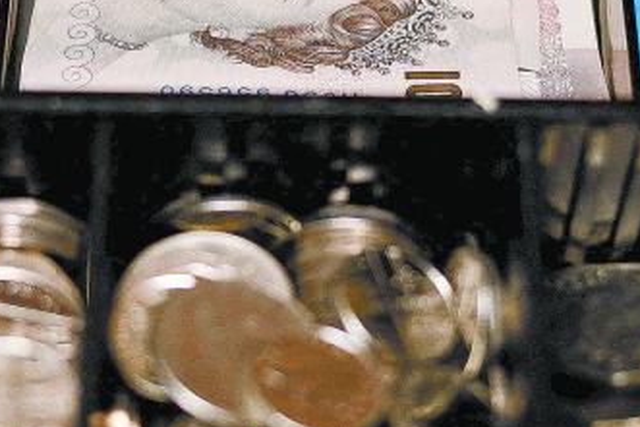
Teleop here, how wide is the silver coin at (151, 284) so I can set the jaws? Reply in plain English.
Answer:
The breadth of the silver coin at (151, 284) is about 0.9 inches.
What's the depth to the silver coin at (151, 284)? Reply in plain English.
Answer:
The photo places the silver coin at (151, 284) at a depth of 11.3 inches.
